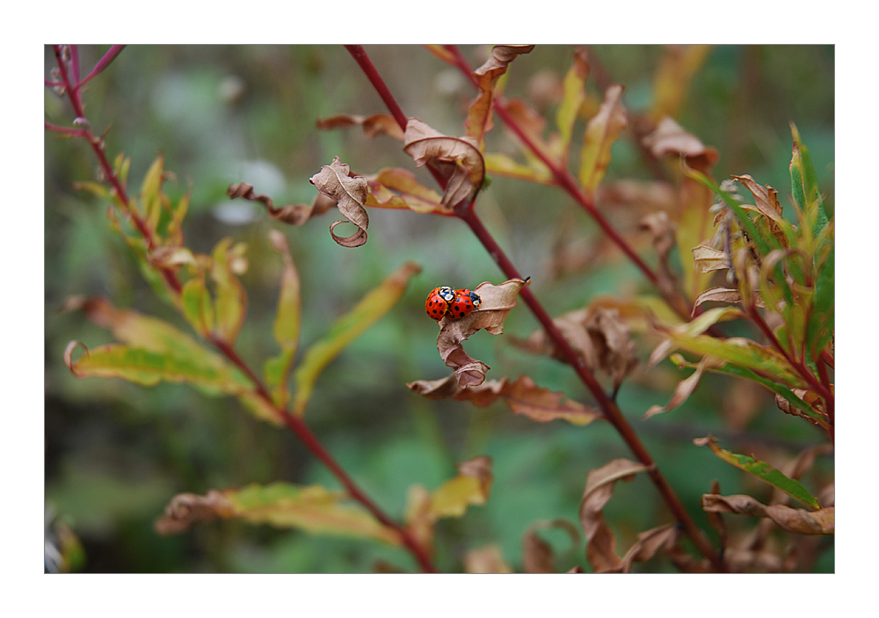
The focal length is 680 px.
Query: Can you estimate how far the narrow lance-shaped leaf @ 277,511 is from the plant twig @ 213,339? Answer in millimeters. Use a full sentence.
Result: The estimated distance from the narrow lance-shaped leaf @ 277,511 to the plant twig @ 213,339 is 44 millimeters.
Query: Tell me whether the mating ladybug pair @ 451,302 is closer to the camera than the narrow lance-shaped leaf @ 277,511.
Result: yes
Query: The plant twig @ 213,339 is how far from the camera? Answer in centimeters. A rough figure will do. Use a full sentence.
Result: Along the camera's viewing axis, the plant twig @ 213,339 is 16 centimeters out.
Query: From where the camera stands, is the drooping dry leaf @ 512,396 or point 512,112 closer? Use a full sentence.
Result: Weighing the drooping dry leaf @ 512,396 against point 512,112 for camera distance, the nearer is the drooping dry leaf @ 512,396.
